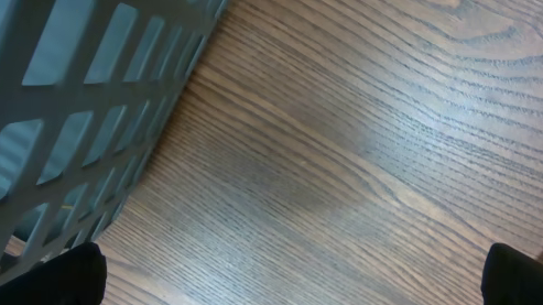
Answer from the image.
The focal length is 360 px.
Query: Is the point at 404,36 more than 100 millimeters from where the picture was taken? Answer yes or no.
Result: Yes.
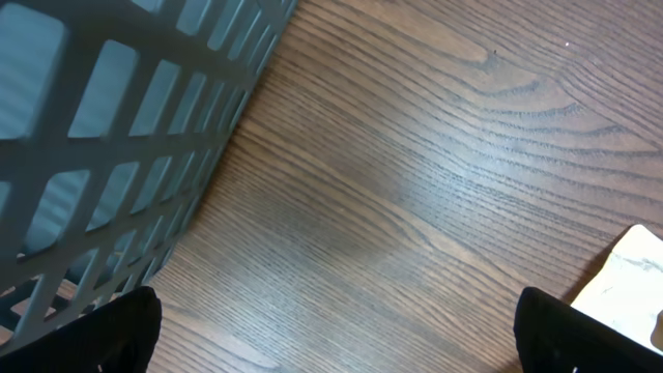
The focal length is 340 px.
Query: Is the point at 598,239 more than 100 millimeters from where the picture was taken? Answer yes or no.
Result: Yes.
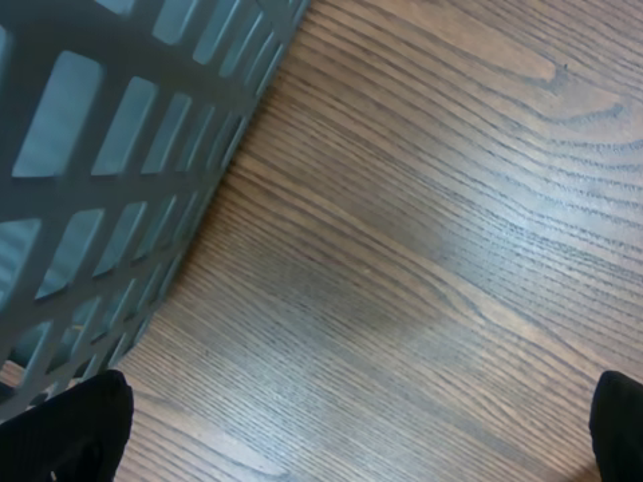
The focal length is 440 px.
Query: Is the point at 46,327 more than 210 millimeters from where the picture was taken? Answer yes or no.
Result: No.
